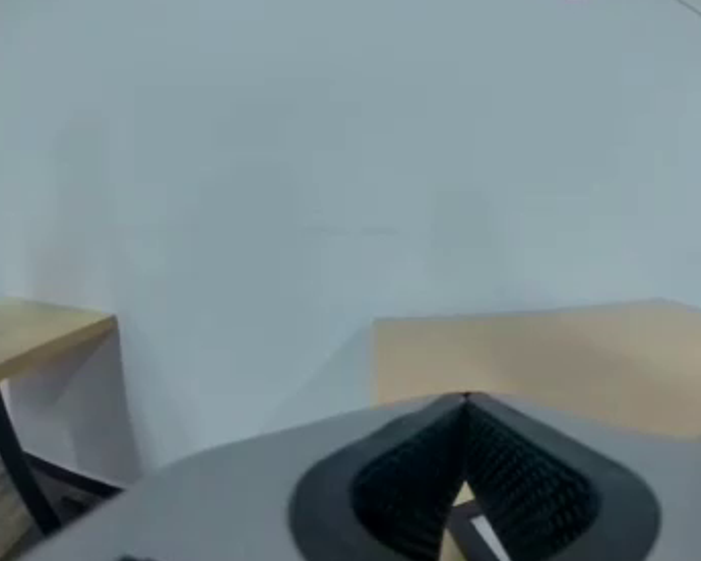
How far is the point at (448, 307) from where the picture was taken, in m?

0.668 m

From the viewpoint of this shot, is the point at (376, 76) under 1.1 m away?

yes

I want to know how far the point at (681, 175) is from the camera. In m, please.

0.542 m

